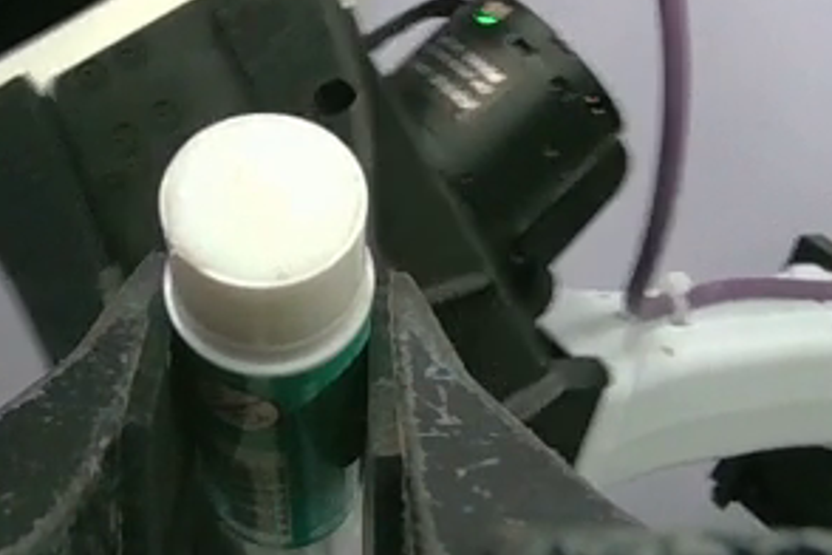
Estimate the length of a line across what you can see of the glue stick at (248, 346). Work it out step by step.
Physical size ≈ 1.7 cm
Opposite edges: (179, 351), (366, 339)
Size in pixels = √((366 - 179)² + (351 - 339)²) = 187 px
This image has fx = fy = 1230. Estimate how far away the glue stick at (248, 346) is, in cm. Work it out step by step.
Distance from the camera = focal length · physical size / size in pixels = 1230 · 1.7 / 187 = 11.2 cm
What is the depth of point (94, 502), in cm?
7.9
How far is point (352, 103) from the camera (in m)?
0.22
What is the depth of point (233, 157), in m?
0.11
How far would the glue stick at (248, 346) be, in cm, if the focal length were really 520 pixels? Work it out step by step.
Distance from the camera = focal length · physical size / size in pixels = 520 · 1.7 / 187 = 4.7 cm
